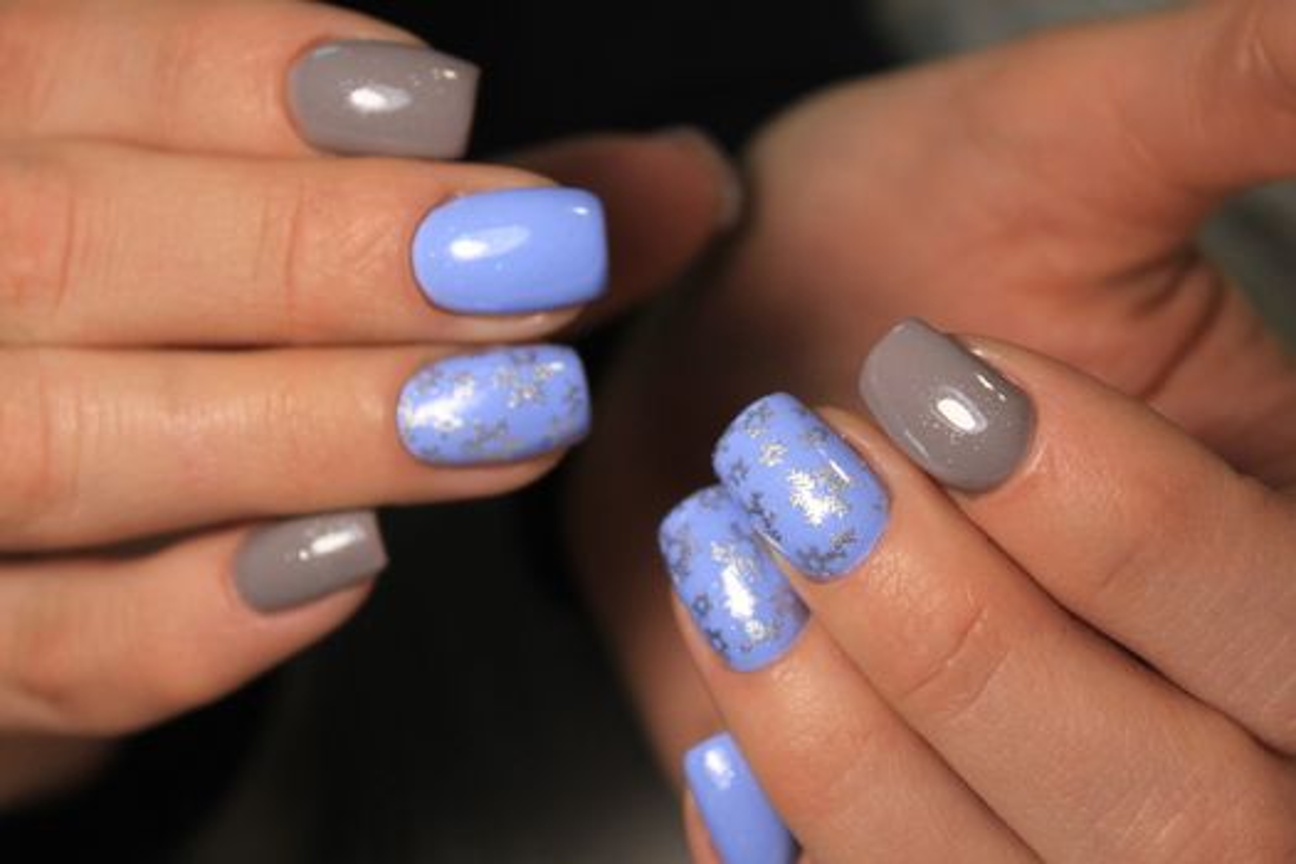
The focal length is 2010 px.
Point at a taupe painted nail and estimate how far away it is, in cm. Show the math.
Pixel: (383, 99)
Opposite edges: (290, 90), (472, 107)
Size in pixels = √((472 - 290)² + (107 - 90)²) = 183 px
Actual size ≈ 1.4 cm
Depth = focal length · actual size / size in pixels = 2010 · 1.4 / 183 = 15.4 cm
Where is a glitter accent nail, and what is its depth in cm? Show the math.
Pixel: (494, 406)
Opposite edges: (398, 420), (588, 391)
Size in pixels = √((588 - 398)² + (420 - 391)²) = 192 px
Actual size ≈ 1.5 cm
Depth = focal length · actual size / size in pixels = 2010 · 1.5 / 192 = 15.7 cm
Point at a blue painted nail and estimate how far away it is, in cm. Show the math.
Pixel: (512, 253)
Opposite edges: (413, 260), (606, 243)
Size in pixels = √((606 - 413)² + (260 - 243)²) = 194 px
Actual size ≈ 1.5 cm
Depth = focal length · actual size / size in pixels = 2010 · 1.5 / 194 = 15.5 cm
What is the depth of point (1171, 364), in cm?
18.5
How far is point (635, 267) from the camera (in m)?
0.192
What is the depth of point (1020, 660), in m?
0.145
